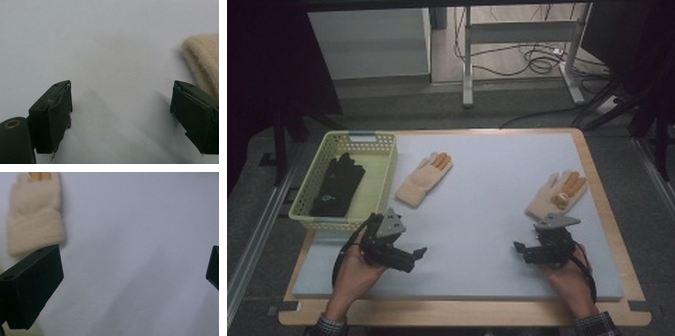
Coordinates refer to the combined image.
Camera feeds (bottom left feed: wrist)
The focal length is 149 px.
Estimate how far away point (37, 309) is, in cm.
6.3
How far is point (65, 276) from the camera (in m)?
0.177
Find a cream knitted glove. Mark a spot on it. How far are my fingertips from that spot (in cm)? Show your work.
Where the fingertips would meet: at (138, 256), depth ≈ 11.2 cm
Cream knitted glove: at (34, 220), depth ≈ 19.7 cm
Ahead = object depth − fingertip depth = 19.7 − 11.2 = 8.5 cm
Right of the fingertips ≈ -13.1 cm
Down from the fingertips ≈ -4.7 cm
Distance = √(ahead² + right² + down²) = √(8.5² + (-13.1)² + (-4.7)²) = 16.3 cm
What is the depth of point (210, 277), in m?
0.085
